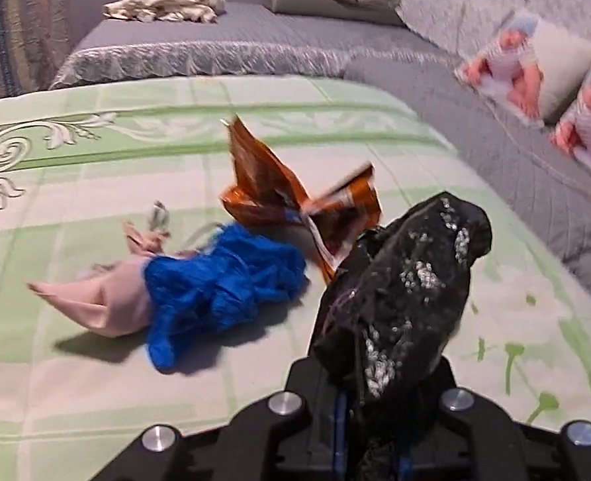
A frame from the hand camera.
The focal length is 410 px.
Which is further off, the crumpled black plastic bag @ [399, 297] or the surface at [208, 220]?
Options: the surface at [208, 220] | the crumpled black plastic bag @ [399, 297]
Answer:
the surface at [208, 220]
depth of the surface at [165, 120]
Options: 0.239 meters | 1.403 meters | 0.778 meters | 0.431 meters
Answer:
0.431 meters
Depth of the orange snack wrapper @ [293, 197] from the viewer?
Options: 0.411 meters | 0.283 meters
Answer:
0.283 meters
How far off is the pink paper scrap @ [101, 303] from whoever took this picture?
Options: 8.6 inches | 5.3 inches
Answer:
8.6 inches
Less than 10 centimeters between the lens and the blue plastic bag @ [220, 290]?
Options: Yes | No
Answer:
No
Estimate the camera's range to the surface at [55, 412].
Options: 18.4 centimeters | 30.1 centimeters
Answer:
18.4 centimeters
